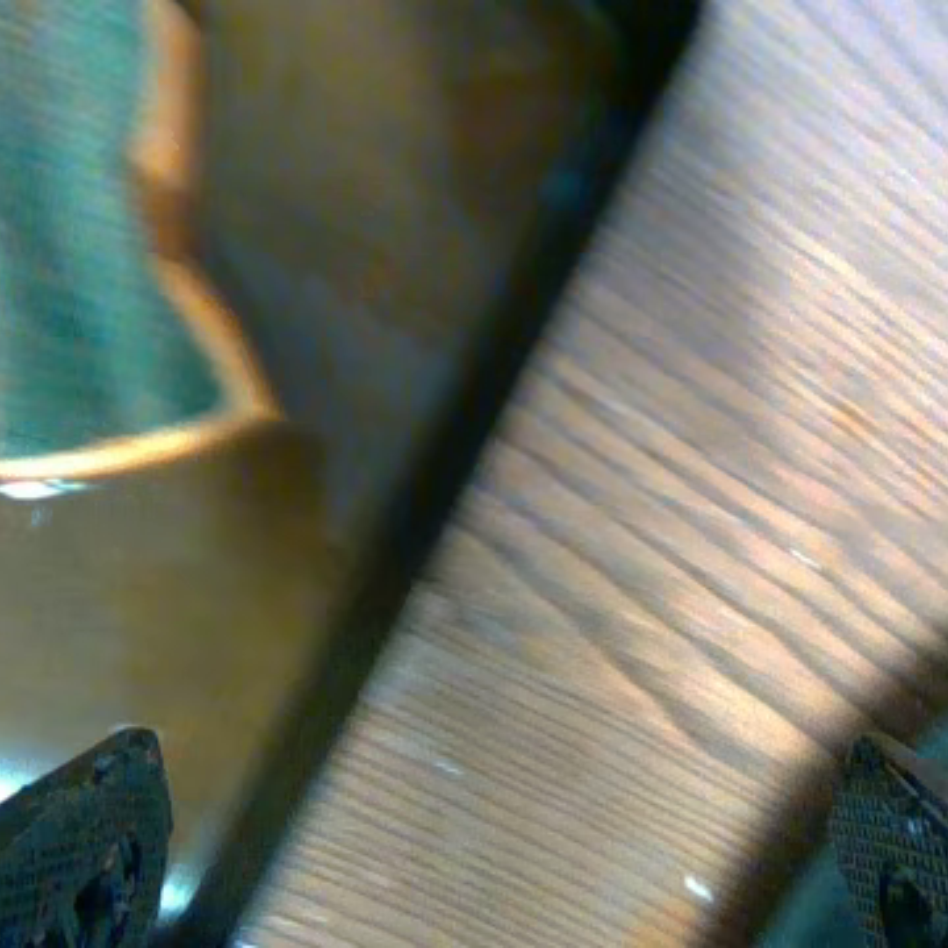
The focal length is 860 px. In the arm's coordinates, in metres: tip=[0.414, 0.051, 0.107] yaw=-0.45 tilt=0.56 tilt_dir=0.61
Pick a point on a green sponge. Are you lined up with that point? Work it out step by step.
Green sponge: at (51, 264)
Going straight down, the gripper lands at: (357, 627)
Gap right in the picture: about -0.062 m
Gap up in the picture: about 0.074 m
Picture right, in the arm's axes = (cos(yaw), sin(yaw)) = (cos(-0.45), sin(-0.45)) = (0.900, -0.435)
Picture up, in the arm's axes = (-sin(yaw), cos(yaw)) = (0.435, 0.900)
Move = gap right * picture right + gap up * picture up = -0.062 * (0.900, -0.435) + 0.074 * (0.435, 0.900) = (-0.024, 0.094) m
Target = tip + move = (0.414, 0.051) + (-0.024, 0.094) = (0.390, 0.145) m
Length of the move = sqrt((-0.024)^2 + 0.094^2) = 0.097 m
Lined up (within 0.02 m)? 0.097 >= 0.02, so no
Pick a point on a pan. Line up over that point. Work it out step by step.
Pan: at (446, 501)
Going straight down, the gripper lands at: (357, 627)
Gap right in the picture: about 0.021 m
Gap up in the picture: about 0.030 m
Picture right, in the arm's axes = (cos(yaw), sin(yaw)) = (cos(-0.45), sin(-0.45)) = (0.900, -0.435)
Picture up, in the arm's axes = (-sin(yaw), cos(yaw)) = (0.435, 0.900)
Move = gap right * picture right + gap up * picture up = 0.021 * (0.900, -0.435) + 0.030 * (0.435, 0.900) = (0.032, 0.018) m
Target = tip + move = (0.414, 0.051) + (0.032, 0.018) = (0.446, 0.069) m
Length of the move = sqrt(0.032^2 + 0.018^2) = 0.037 m
Lined up before the move (within 0.02 m)? 0.037 >= 0.02, so no
